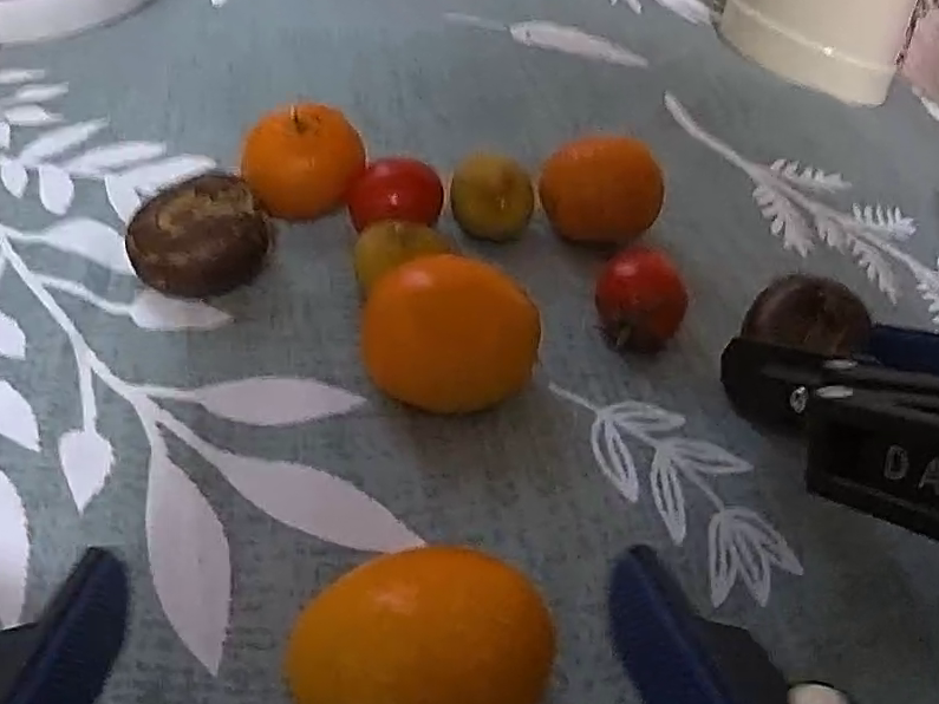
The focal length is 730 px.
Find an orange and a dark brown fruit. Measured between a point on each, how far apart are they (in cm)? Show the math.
Orange: pixel (419, 656), depth ≈ 10.1 cm
Dark brown fruit: pixel (203, 234), depth ≈ 19.2 cm
Difference in the image plane ≈ 9.4 cm
Depth difference = 19.2 - 10.1 = 9.1 cm
Straight-line distance = √(difference in the image plane² + depth difference²) = √(9.4² + 9.1²) = 13.1 cm
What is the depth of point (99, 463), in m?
0.161
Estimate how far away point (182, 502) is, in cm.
15.4
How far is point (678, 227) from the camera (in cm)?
23.5
